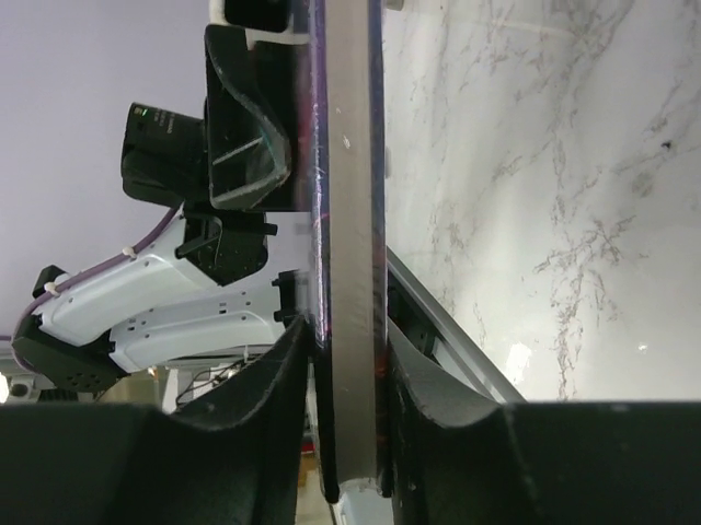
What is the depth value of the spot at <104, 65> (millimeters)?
629 millimeters
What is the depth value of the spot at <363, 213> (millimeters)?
111 millimeters
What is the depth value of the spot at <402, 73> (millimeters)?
552 millimeters
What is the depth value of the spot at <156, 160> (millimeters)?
302 millimeters
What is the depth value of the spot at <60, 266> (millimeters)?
728 millimeters
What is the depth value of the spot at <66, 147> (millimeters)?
658 millimeters
